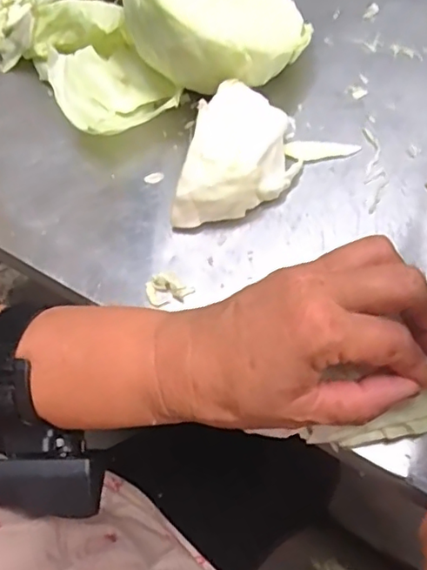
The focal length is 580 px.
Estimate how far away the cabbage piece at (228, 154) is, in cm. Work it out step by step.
Edges: (233, 80), (233, 220)
Physical size ~ 9.0 cm
Size in pixels = 220 - 80 = 140 px
Depth = focal length * physical size / size in pixels = 580 * 9.0 / 140 = 37.3 cm
